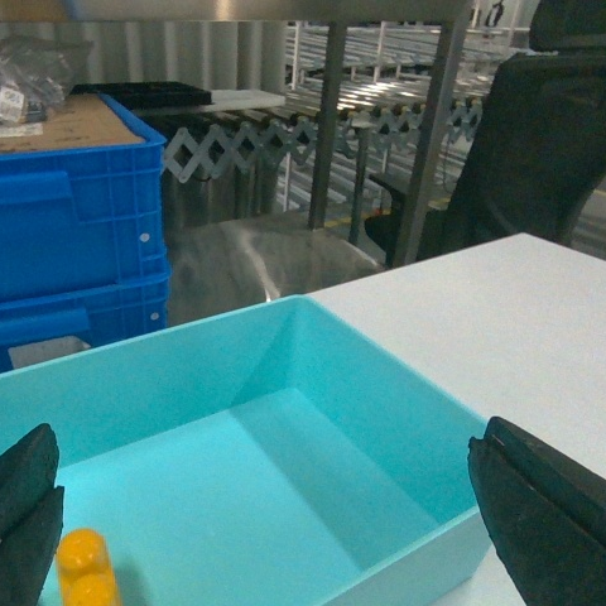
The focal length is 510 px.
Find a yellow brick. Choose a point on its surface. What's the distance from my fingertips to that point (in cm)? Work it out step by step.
Where the fingertips would meet: at (271, 431), depth ≈ 10.0 cm
Yellow brick: at (86, 568), depth ≈ 28.3 cm
Ahead = object depth − fingertip depth = 28.3 − 10.0 = 18.3 cm
Right of the fingertips ≈ -8.7 cm
Down from the fingertips ≈ 11.8 cm
Distance = √(ahead² + right² + down²) = √(18.3² + (-8.7)² + 11.8²) = 23.4 cm
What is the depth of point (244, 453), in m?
0.432
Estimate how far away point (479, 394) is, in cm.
51.4
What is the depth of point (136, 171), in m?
0.552
